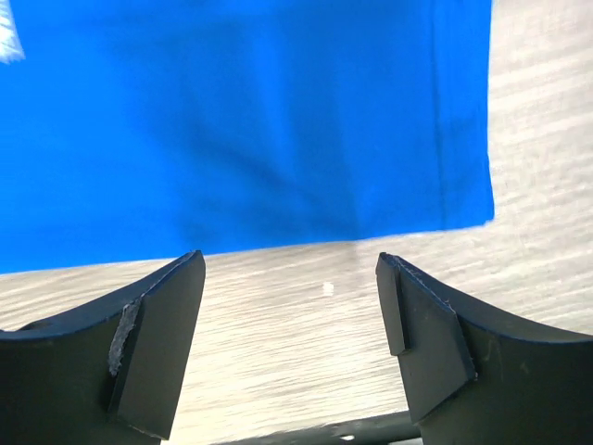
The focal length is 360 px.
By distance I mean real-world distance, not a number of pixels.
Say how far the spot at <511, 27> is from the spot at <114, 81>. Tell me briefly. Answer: Looks like 18.4 cm.
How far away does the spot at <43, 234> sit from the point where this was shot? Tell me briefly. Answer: Looks like 19.2 cm.
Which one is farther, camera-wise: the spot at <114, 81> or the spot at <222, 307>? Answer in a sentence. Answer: The spot at <222, 307> is more distant.
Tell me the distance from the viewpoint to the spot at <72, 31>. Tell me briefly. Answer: Approximately 16.7 cm.
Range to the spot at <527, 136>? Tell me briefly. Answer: About 17.5 cm from the camera.
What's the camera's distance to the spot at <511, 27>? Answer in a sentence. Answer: The spot at <511, 27> sits about 16.1 cm away.
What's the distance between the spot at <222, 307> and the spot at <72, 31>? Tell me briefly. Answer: 15.7 cm or so.
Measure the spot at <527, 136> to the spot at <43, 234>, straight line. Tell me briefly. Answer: Looks like 25.4 cm.
